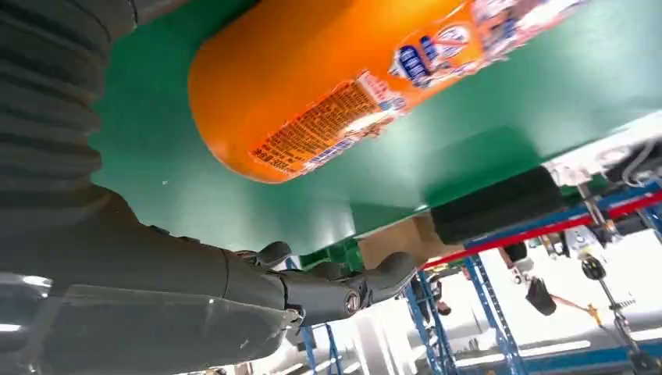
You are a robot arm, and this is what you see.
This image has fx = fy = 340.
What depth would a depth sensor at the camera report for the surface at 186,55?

Approximately 18.5 cm.

